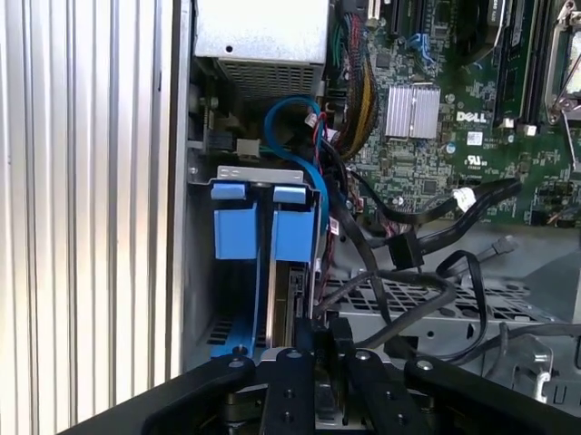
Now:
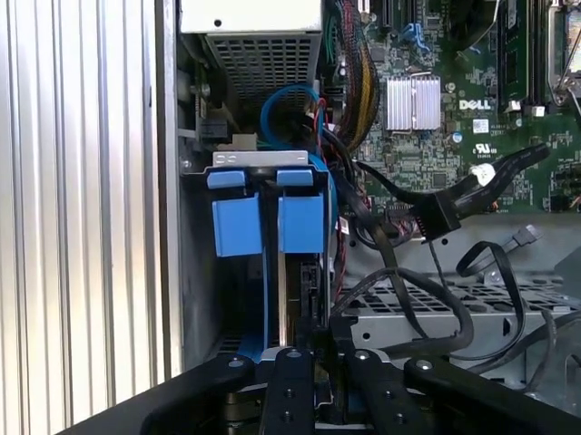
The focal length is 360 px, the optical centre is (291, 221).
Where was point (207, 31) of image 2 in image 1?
[219, 56]
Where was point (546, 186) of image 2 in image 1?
[529, 200]
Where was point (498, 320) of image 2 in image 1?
[464, 325]
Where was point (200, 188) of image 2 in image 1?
[203, 191]
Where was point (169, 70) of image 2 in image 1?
[182, 92]
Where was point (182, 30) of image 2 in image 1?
[196, 53]
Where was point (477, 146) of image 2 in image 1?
[469, 157]
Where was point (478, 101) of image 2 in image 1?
[475, 113]
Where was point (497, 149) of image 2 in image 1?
[487, 161]
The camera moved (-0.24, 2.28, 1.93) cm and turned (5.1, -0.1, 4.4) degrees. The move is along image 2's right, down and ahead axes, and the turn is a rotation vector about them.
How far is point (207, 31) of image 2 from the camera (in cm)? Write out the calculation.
Match in image 1: (219, 56)
Lens distortion: small
With the camera's turn undone = (219, 56) rotated by (-5.1, 0.1, -4.4) degrees = (211, 99)
Shift in y = 99 - 31 = 68 px
Pixels from centre = 99 - 221 = -122 px
Depth = (focal length * move down - pixels from centre * move ahead) / shift = (360 * 2.28 - (-122) * 1.93) / 68 = (820.8 - (-235.46)) / 68 = 1056.26 / 68 = 15.5 cm
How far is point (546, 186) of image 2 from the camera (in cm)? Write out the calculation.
Match in image 1: (529, 200)
Lens distortion: small
With the camera's turn undone = (529, 200) rotated by (-5.1, 0.1, -4.4) degrees = (528, 214)
Shift in y = 214 - 186 = 28 px
Pixels from centre = 214 - 221 = -7 px
Depth = (focal length * move down - pixels from centre * move ahead) / shift = (360 * 2.28 - (-7) * 1.93) / 28 = (820.8 - (-13.51)) / 28 = 834.31 / 28 = 29.8 cm
